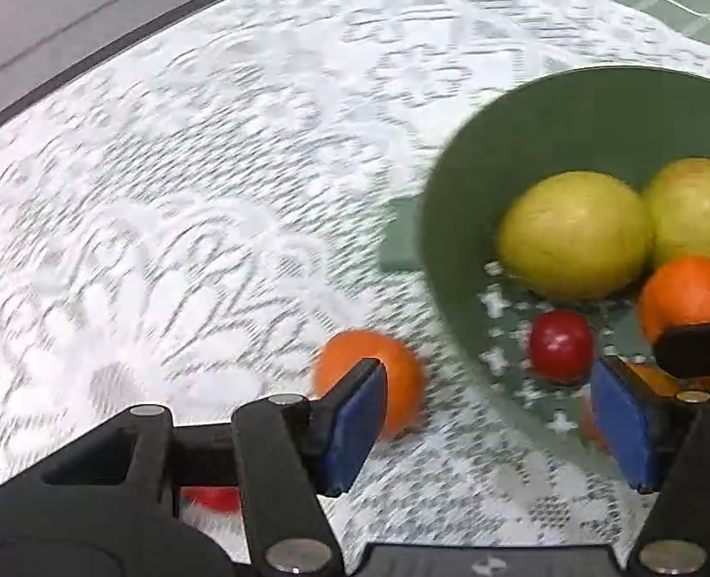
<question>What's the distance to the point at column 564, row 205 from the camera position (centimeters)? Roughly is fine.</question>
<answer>It's roughly 25 centimeters from the lens.</answer>
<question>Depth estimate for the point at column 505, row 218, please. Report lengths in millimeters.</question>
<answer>273 millimeters from the camera.</answer>
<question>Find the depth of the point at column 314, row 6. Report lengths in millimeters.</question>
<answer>475 millimeters, roughly.</answer>
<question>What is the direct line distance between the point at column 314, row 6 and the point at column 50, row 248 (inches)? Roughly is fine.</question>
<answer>roughly 11 inches</answer>
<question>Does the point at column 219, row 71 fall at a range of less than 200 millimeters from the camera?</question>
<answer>No</answer>
